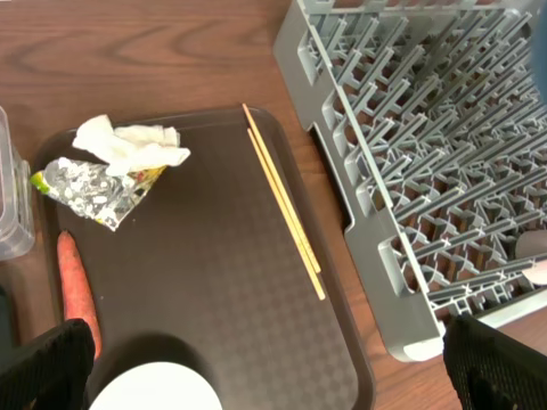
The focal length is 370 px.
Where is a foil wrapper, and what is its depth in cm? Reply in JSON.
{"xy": [100, 195], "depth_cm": 40.3}
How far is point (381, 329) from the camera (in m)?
0.44
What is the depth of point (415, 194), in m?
0.53
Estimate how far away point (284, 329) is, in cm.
41.7
